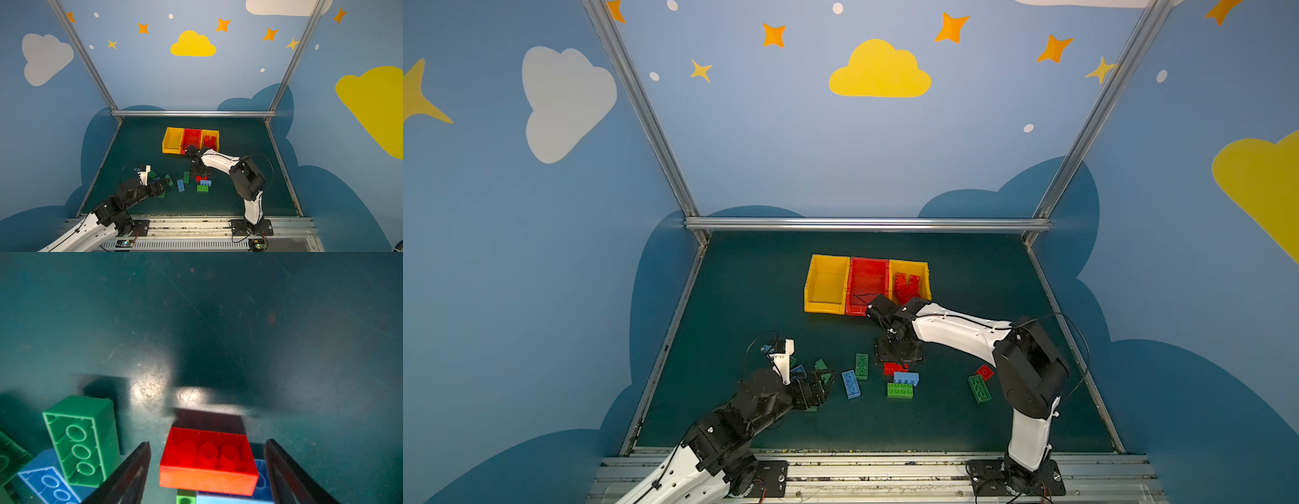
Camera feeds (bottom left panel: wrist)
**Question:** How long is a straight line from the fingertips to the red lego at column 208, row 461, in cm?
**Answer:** It's 0.8cm.

